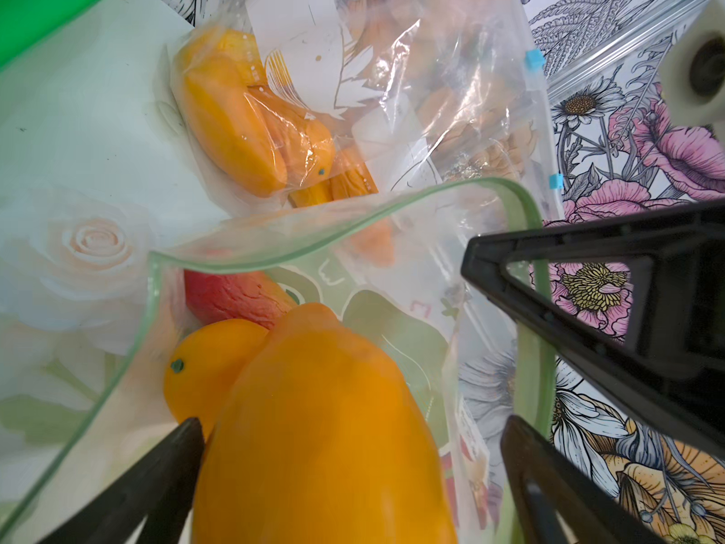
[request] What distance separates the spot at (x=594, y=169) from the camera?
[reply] The depth is 599 mm.
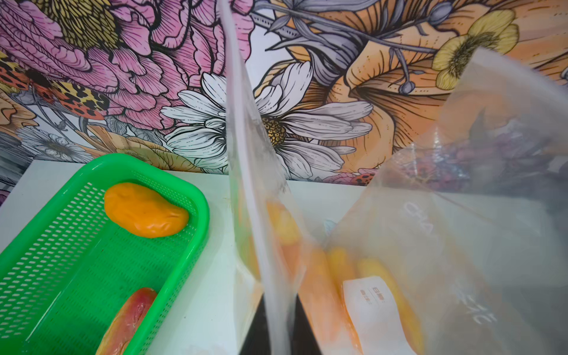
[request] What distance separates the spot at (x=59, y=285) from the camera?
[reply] The depth is 345 mm.
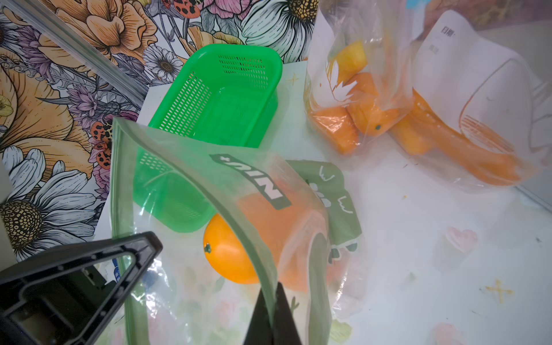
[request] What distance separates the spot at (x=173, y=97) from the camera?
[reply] The depth is 443 mm.
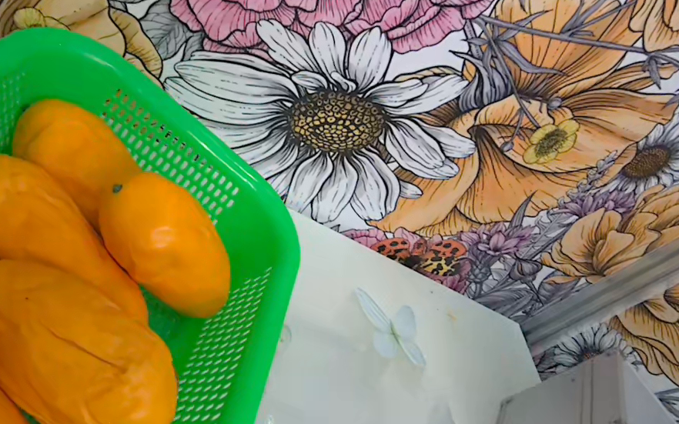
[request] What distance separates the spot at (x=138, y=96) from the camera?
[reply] The depth is 405 mm.
